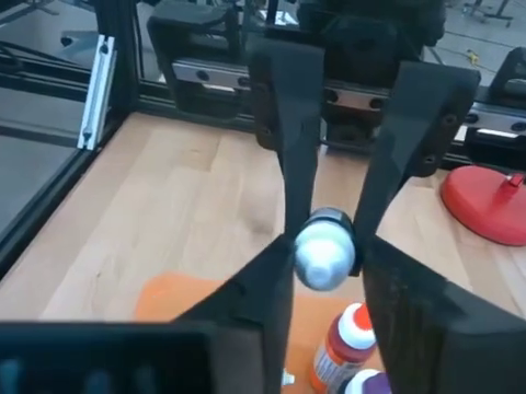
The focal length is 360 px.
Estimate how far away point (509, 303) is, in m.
0.403
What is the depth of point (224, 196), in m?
0.443
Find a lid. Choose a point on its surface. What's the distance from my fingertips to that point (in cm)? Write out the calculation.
Where the fingertips would meet: at (332, 257), depth: about 10.9 cm
Lid: at (355, 328), depth: about 23.8 cm
Ahead = object depth - fingertip depth = 23.8 - 10.9 = 12.9 cm
Right of the fingertips: about 2.8 cm
Down from the fingertips: about 7.0 cm
Distance = sqrt(ahead^2 + right^2 + down^2) = sqrt(12.9^2 + 2.8^2 + 7.0^2) = 14.9 cm
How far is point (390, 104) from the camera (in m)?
0.134
